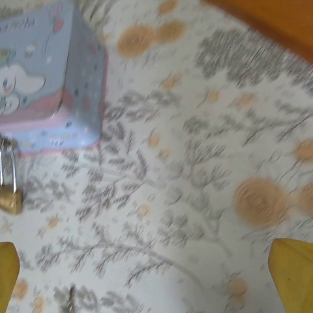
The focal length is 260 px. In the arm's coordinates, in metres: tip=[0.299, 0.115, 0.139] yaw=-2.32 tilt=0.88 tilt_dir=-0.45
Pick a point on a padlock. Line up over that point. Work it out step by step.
Padlock: pixel (10, 196)
Spot straight below the gripper: (197, 255)
Gap right in the picture ~ -0.182 m
Gap up in the picture ~ 0.060 m
Picture right, in the arm's axes = (cos(yaw), sin(yaw)) = (cos(-2.32), sin(-2.32)) = (-0.681, -0.732)
Picture up, in the arm's axes = (-sin(yaw), cos(yaw)) = (0.732, -0.681)
Move = gap right * picture right + gap up * picture up = -0.182 * (-0.681, -0.732) + 0.060 * (0.732, -0.681) = (0.168, 0.092) m
Goal = tip + move = (0.299, 0.115) + (0.168, 0.092) = (0.467, 0.207) m
Distance to move = sqrt(0.168**2 + 0.092**2) = 0.192 m
Lined up already (within 0.02 m)? 0.192 >= 0.02, so no
